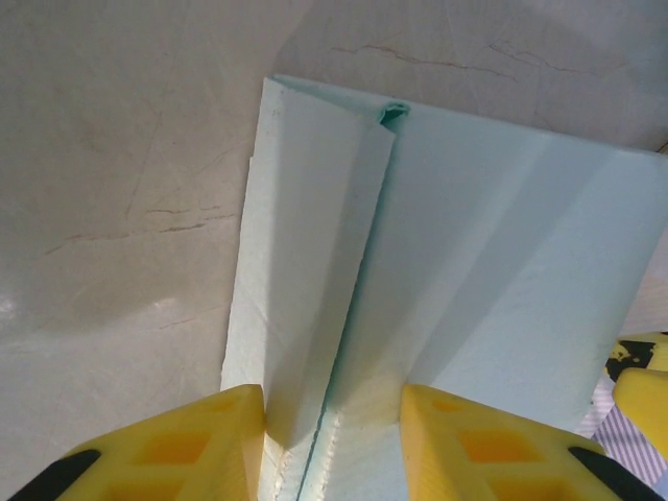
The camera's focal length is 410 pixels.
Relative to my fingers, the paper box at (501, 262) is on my right.
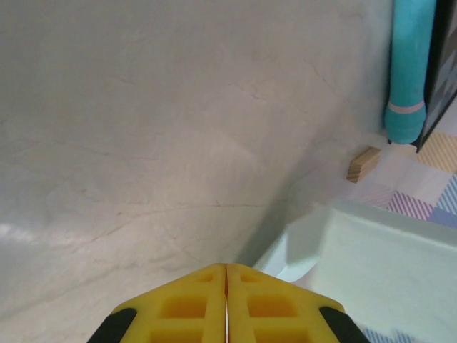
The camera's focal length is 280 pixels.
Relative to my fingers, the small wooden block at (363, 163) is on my right.
